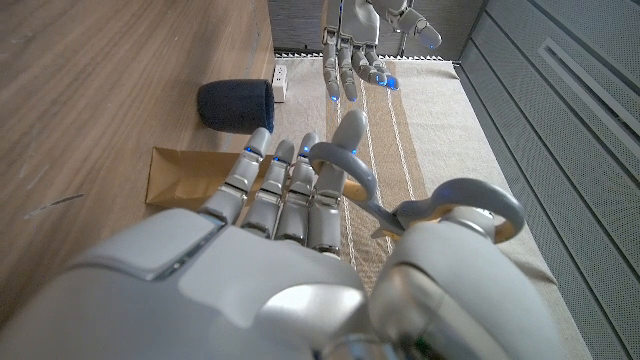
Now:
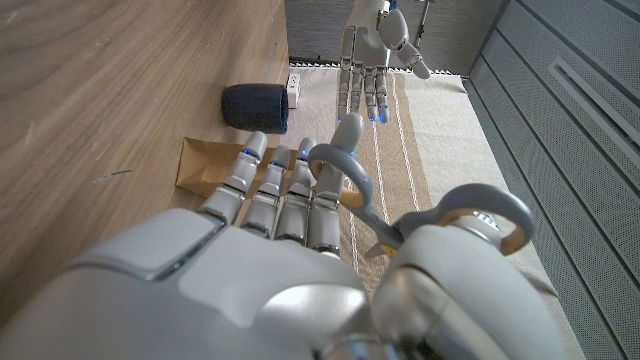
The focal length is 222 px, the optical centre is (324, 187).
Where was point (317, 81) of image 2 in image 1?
[305, 72]
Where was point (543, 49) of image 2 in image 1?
[533, 30]
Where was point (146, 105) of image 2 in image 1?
[97, 114]
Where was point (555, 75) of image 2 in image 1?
[545, 57]
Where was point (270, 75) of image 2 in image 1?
[253, 68]
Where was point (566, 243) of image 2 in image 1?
[558, 225]
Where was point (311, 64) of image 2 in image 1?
[298, 54]
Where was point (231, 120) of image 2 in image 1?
[210, 122]
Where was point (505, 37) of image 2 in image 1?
[494, 19]
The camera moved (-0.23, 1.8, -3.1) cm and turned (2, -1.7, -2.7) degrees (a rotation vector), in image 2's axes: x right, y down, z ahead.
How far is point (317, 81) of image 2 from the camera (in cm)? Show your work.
Same point in image 1: (305, 72)
Lens distortion: small, but non-square pixels can throw off triangulation
Depth: about 106.0 cm
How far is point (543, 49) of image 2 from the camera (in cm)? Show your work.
Same point in image 1: (533, 30)
Lens distortion: small, but non-square pixels can throw off triangulation
Depth: about 145.9 cm
